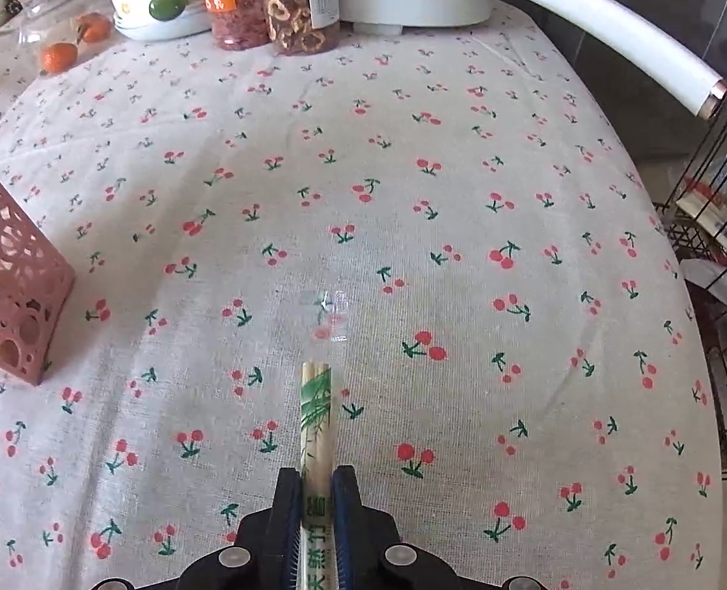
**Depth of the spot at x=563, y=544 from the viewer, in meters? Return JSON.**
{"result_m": 0.12}

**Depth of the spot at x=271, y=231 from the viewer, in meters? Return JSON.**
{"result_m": 0.19}

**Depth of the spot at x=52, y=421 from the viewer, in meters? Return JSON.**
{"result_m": 0.13}

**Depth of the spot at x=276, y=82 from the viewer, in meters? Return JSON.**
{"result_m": 0.26}

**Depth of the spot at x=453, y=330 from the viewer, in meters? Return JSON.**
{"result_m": 0.16}

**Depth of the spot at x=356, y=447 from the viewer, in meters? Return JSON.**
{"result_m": 0.14}

